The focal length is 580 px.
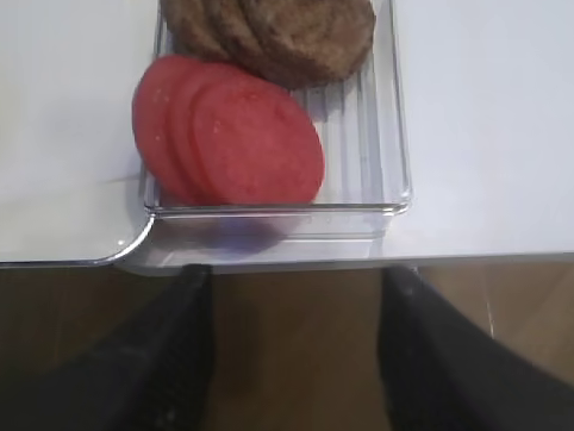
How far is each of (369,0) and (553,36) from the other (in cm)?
12.1

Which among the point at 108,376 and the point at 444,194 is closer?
the point at 108,376

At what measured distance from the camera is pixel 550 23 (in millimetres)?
369

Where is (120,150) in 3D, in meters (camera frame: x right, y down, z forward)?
(-0.098, -0.038, 0.344)

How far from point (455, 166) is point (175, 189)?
16.2cm

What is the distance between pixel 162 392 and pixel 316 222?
0.786ft

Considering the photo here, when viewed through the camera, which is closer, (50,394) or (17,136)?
(50,394)

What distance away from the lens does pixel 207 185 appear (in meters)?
0.284

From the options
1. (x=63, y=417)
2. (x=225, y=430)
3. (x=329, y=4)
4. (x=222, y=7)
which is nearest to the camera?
(x=63, y=417)

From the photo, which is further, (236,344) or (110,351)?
(236,344)

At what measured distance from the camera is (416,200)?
330mm

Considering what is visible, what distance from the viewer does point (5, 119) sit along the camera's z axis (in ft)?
1.158

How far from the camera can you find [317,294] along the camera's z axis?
119.9 centimetres

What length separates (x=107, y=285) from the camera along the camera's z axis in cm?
115.5

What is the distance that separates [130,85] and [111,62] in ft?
0.071

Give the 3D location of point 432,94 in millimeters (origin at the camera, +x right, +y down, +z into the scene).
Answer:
(90, -74, 353)

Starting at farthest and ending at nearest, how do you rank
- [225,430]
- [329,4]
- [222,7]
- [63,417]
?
[225,430] → [329,4] → [222,7] → [63,417]

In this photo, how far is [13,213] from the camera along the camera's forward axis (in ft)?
1.082

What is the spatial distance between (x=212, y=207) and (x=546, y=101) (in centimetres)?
21.6

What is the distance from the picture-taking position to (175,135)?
0.286 meters

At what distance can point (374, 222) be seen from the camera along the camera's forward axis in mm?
321

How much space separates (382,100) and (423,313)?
0.894 feet

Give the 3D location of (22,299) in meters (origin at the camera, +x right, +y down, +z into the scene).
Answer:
(-0.511, 0.161, 1.152)
